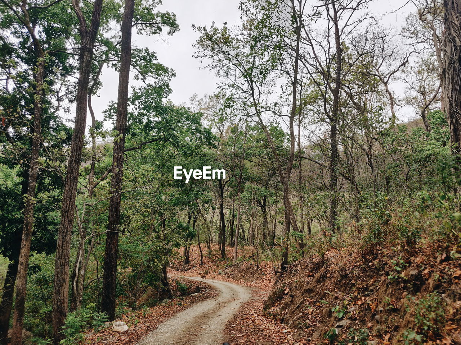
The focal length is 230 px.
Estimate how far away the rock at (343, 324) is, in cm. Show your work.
Edges: (335, 327), (349, 319)
Physical size ≈ 35.8 cm
Size in pixels = √((349 - 335)² + (327 - 319)²) = 16 px
Distance from the camera = focal length × physical size / size in pixels = 230 × 35.8 / 16 = 514.6 cm
